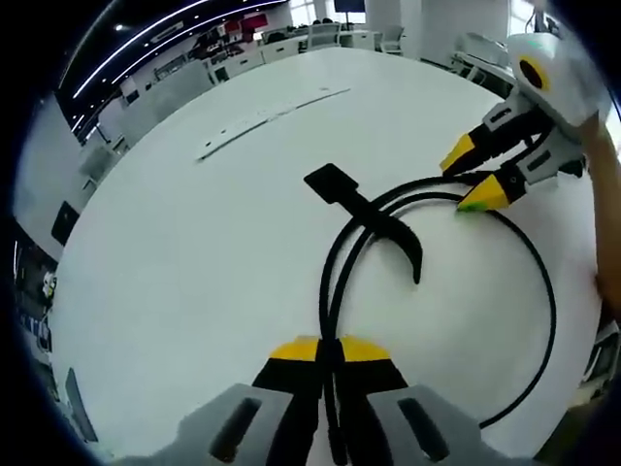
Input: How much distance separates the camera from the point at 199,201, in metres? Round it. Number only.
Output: 0.21
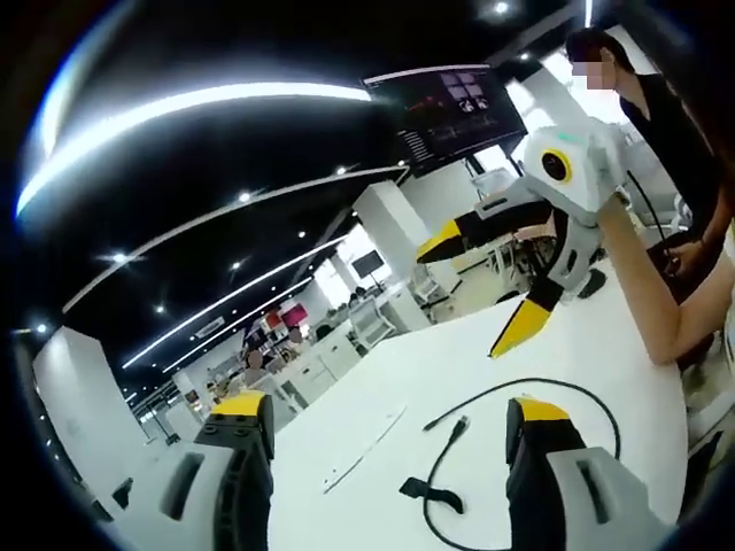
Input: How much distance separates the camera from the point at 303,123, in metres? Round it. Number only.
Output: 2.33
